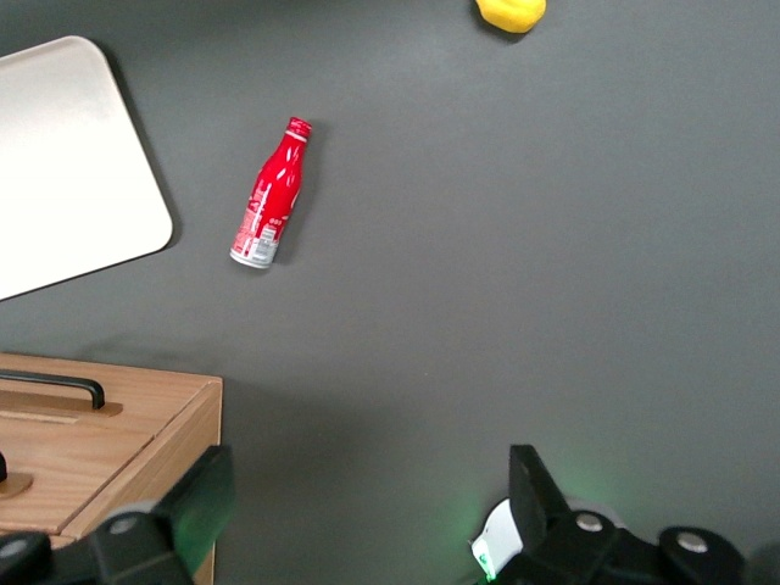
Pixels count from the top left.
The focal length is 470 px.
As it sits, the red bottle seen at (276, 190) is 4 centimetres tall.
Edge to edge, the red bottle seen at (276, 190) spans 5 centimetres.
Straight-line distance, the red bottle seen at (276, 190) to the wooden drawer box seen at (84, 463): 34 centimetres.
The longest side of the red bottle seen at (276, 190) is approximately 19 centimetres.
